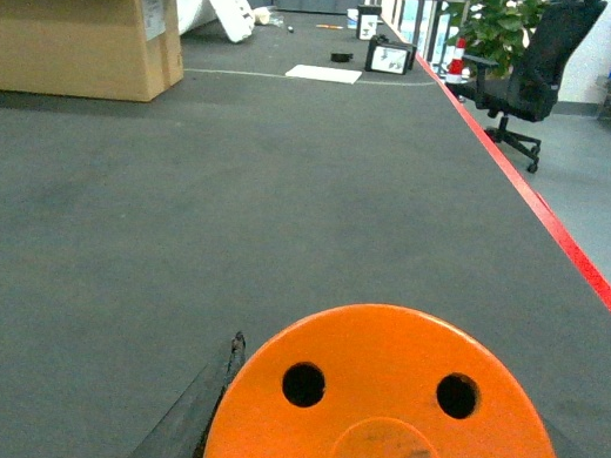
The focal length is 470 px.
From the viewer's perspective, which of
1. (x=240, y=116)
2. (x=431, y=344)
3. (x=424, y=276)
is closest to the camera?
(x=431, y=344)

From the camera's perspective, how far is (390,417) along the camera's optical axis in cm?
6.3

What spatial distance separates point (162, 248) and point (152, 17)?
2.415 feet

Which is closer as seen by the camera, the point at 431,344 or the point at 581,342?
the point at 431,344

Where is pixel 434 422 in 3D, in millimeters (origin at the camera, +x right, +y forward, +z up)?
(17, 63, -26)

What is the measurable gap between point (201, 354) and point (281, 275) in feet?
0.505

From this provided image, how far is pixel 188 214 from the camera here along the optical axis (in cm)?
68.2

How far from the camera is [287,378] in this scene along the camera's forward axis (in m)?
0.066

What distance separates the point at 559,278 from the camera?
1.974 ft

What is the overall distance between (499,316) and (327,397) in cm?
51.6

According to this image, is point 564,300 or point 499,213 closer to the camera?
point 564,300

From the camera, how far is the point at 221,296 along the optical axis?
0.522 metres

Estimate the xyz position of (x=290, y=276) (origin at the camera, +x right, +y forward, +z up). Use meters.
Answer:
(-0.018, 0.564, -0.057)

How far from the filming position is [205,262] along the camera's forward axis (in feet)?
1.893

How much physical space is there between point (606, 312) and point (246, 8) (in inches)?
70.38

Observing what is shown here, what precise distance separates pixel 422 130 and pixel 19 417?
3.070 ft

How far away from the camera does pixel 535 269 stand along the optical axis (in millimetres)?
618

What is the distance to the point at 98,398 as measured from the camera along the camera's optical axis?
391mm

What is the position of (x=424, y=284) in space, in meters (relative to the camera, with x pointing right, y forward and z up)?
(0.143, 0.570, -0.068)

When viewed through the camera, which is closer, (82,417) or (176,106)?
(82,417)

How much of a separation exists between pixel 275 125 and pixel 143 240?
20.38 inches

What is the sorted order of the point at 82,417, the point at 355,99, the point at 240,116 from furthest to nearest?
the point at 355,99 > the point at 240,116 > the point at 82,417

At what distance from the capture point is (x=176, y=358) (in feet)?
1.430
